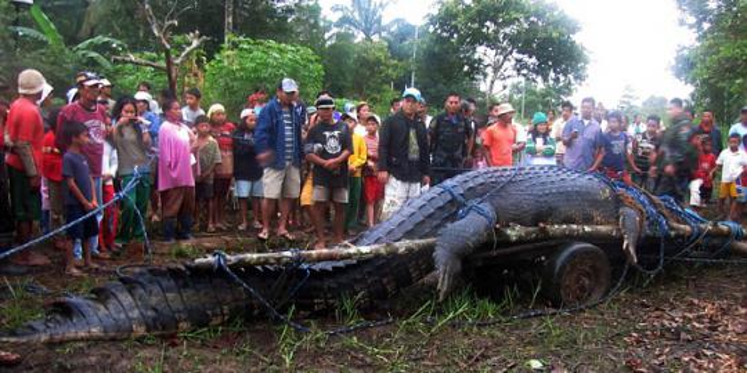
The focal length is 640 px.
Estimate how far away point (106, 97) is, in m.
6.596
